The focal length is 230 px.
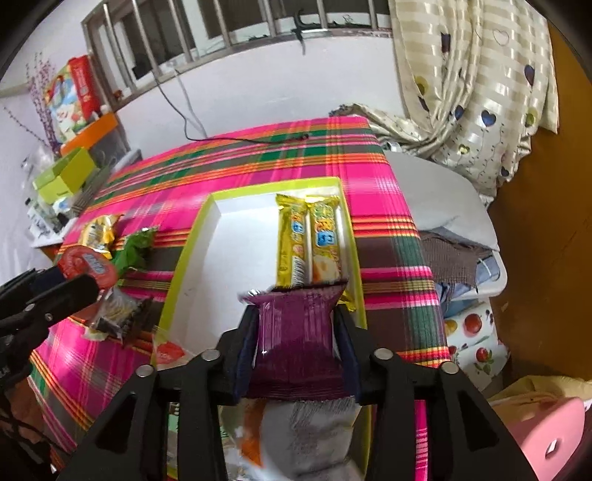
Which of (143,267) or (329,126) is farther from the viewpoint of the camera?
(329,126)

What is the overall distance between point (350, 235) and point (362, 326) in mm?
76

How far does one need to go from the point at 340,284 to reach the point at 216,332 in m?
0.123

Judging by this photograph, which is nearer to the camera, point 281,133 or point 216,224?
point 216,224

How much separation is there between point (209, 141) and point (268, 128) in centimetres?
14.7

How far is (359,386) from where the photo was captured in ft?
0.209

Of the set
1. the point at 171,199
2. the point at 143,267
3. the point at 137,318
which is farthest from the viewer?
the point at 171,199

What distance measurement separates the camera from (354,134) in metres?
0.370

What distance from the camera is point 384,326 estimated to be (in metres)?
0.160

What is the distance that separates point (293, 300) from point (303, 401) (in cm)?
5.0

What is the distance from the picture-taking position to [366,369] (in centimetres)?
7.0

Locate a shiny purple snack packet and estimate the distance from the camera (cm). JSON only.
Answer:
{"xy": [296, 340], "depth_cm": 9.7}

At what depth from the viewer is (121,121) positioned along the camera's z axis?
2.007 feet

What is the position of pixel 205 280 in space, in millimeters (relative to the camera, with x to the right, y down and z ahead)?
(-89, 29, 214)

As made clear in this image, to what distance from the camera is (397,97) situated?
0.511 metres

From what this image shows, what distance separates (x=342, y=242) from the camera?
185mm

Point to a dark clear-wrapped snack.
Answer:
[118,314]

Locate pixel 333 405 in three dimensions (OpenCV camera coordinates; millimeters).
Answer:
(19, 75, 92)

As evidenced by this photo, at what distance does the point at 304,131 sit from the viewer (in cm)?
40.7
